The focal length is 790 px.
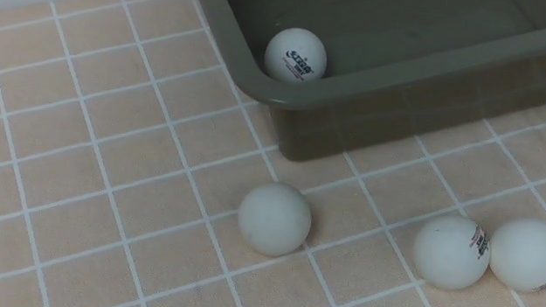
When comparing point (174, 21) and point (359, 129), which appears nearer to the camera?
point (359, 129)

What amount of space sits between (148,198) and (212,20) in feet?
0.361

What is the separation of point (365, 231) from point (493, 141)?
11.1cm

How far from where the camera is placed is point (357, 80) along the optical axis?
0.402m

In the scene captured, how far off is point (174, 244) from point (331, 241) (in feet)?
0.291

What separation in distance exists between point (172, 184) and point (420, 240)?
151mm

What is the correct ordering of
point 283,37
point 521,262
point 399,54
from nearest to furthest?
point 521,262
point 283,37
point 399,54

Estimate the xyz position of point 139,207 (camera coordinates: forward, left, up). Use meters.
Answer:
(0.456, 0.077, -0.031)

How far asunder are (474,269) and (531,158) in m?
0.118

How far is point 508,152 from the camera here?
491 millimetres

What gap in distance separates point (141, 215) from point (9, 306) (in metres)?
0.087

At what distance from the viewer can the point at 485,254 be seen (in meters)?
0.404

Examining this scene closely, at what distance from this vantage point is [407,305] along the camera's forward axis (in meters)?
0.419

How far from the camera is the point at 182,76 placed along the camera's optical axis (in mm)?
527

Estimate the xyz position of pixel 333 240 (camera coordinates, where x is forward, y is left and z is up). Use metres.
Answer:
(0.445, -0.034, -0.050)

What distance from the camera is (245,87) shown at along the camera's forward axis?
1.309ft

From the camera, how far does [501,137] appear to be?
19.63 inches

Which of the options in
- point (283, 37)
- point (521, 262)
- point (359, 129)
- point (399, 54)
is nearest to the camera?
point (521, 262)

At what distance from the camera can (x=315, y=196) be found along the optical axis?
46.5 centimetres

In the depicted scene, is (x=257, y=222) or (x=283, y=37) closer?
(x=257, y=222)

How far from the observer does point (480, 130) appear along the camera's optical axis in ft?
1.649

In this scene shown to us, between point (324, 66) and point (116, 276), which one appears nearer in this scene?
point (116, 276)

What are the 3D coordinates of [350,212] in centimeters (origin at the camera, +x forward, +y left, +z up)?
(45.8, -4.5, -3.4)
